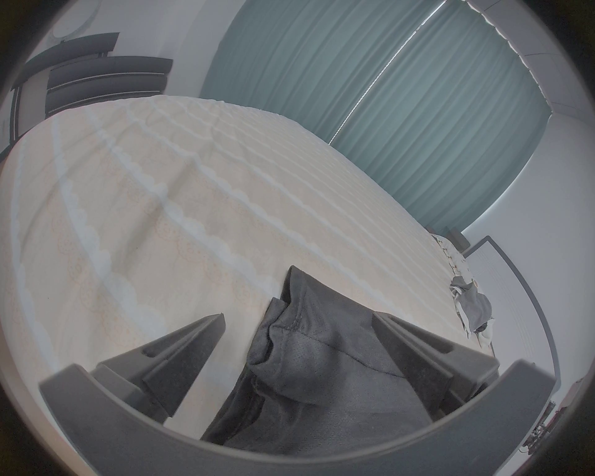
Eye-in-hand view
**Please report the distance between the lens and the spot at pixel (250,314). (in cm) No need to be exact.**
11 cm

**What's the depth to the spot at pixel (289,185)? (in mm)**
276 mm

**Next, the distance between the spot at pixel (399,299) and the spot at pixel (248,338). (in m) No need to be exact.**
0.25 m

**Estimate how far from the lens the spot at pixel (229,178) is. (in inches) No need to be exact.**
8 in

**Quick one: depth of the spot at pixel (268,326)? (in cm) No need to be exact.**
11 cm

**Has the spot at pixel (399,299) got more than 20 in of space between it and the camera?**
no

